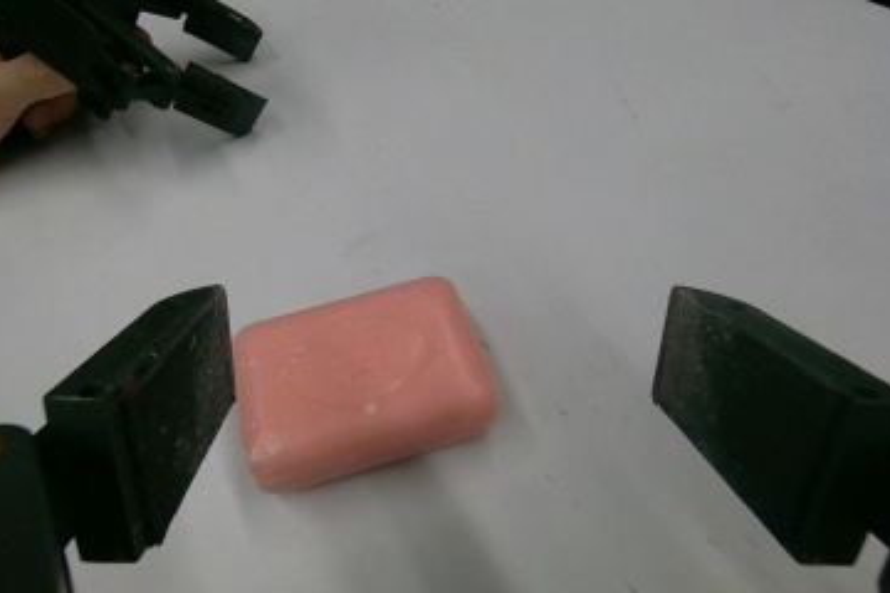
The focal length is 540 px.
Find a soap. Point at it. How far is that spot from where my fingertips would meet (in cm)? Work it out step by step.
Where the fingertips would meet: pixel (442, 327), depth ≈ 11.2 cm
Soap: pixel (367, 379), depth ≈ 16.0 cm
Forward = object depth - fingertip depth = 16.0 - 11.2 = 4.8 cm
Right of the fingertips ≈ -1.8 cm
Down from the fingertips ≈ 1.8 cm
Distance = sqrt(forward^2 + right^2 + down^2) = sqrt(4.8^2 + (-1.8)^2 + 1.8^2) = 5.4 cm
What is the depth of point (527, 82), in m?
0.286
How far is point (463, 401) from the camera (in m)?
0.156
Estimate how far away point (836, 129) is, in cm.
24.8
